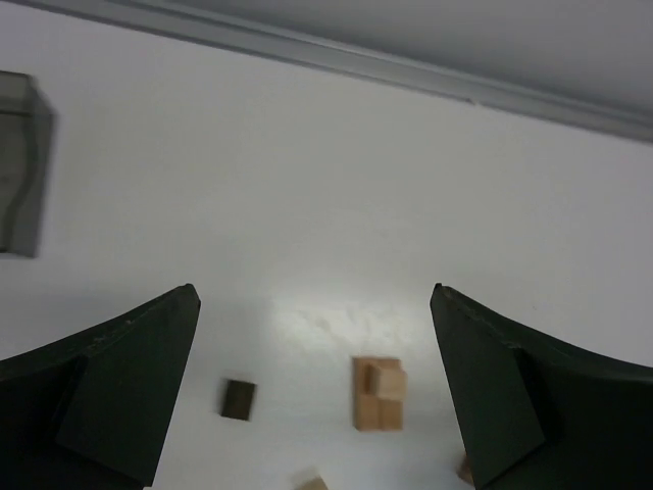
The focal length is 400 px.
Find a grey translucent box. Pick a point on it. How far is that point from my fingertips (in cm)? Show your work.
Where the fingertips would meet: at (312, 295), depth ≈ 14.9 cm
Grey translucent box: at (26, 112), depth ≈ 39.2 cm
Ahead = object depth - fingertip depth = 39.2 - 14.9 = 24.3 cm
Right of the fingertips ≈ -29.4 cm
Down from the fingertips ≈ -15.0 cm
Total distance = √(ahead² + right² + down²) = √(24.3² + (-29.4)² + (-15.0)²) = 41.0 cm
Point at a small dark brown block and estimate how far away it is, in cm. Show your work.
Location: (239, 393)
Edge pixels: (234, 418), (241, 382)
Apparent span = √((241 - 234)² + (418 - 382)²) = 37 px
True span ≈ 3.4 cm
Depth = focal length · true span / apparent span = 400 · 3.4 / 37 = 36.8 cm
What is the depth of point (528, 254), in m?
0.522
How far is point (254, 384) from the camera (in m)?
0.411
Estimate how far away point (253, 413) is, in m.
0.406
